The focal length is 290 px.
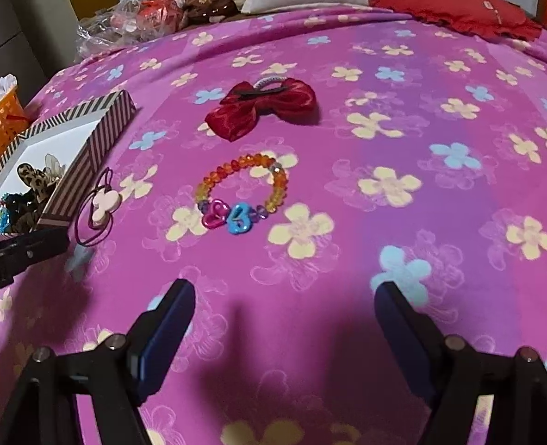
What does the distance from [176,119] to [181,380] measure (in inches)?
10.54

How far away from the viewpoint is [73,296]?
0.184m

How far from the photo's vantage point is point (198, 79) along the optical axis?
0.353m

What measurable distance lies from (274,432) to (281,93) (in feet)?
0.859

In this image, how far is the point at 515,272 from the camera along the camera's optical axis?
129 mm

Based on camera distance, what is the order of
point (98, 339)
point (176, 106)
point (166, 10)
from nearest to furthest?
point (98, 339) < point (176, 106) < point (166, 10)

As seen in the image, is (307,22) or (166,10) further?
(166,10)

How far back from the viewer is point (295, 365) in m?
0.134

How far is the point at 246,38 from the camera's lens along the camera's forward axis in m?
0.382

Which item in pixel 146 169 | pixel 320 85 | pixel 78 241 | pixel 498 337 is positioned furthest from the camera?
pixel 320 85

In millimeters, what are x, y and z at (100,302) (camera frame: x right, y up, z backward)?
(-129, -61, -177)

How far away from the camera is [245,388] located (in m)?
0.131

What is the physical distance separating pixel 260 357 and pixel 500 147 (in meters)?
0.257

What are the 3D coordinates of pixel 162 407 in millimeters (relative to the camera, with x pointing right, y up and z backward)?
(-65, -108, -129)

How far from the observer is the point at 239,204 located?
7.67 inches

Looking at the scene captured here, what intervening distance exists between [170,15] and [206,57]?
0.542m

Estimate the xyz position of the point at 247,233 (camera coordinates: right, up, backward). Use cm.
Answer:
(-1.7, -0.7, -18.8)

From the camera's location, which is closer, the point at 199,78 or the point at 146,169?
the point at 146,169

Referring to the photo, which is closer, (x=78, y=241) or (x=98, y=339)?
(x=98, y=339)

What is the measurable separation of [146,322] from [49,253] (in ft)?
0.472

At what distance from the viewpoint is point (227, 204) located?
8.11 inches

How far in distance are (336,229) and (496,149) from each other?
17.1 cm

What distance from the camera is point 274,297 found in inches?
6.25
